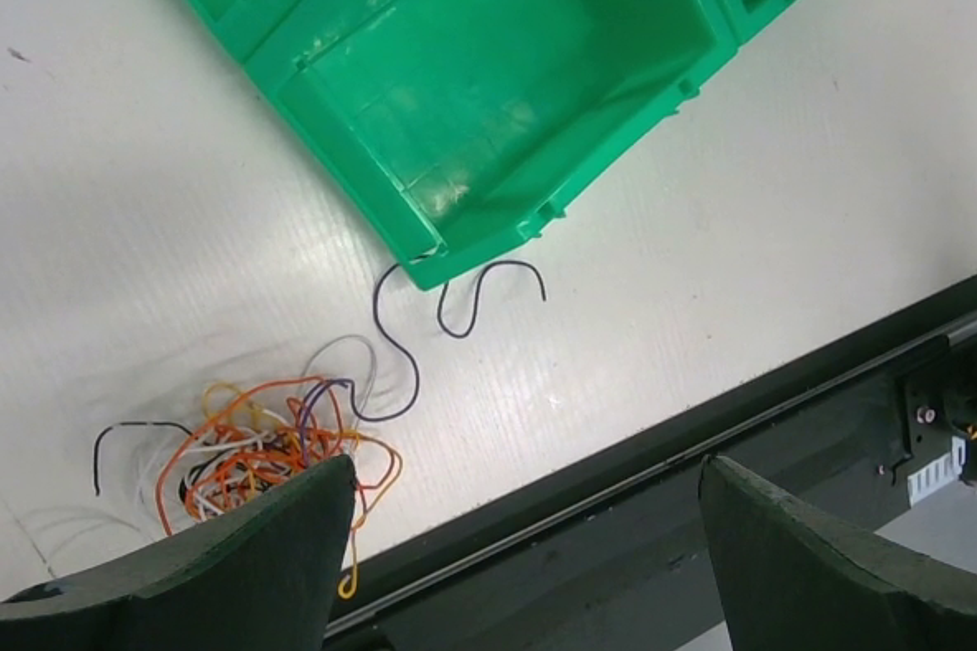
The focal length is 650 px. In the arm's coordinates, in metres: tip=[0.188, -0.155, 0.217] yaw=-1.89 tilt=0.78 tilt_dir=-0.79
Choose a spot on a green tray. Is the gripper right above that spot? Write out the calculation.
Green tray: at (464, 109)
Spot straight below the gripper: (356, 360)
Gap right in the image: about 0.060 m
Gap up in the image: about 0.127 m
Image right, in the arm's axes = (cos(yaw), sin(yaw)) = (cos(-1.89), sin(-1.89)) = (-0.314, -0.949)
Image up, in the arm's axes = (-sin(yaw), cos(yaw)) = (0.949, -0.314)
Move = gap right * image right + gap up * image up = 0.060 * (-0.314, -0.949) + 0.127 * (0.949, -0.314) = (0.102, -0.097) m
New position = tip + move = (0.188, -0.155) + (0.102, -0.097) = (0.290, -0.252) m
Distance to move = sqrt(0.102^2 + (-0.097)^2) = 0.141 m
Lined up (within 0.02 m)? 0.141 >= 0.02, so no
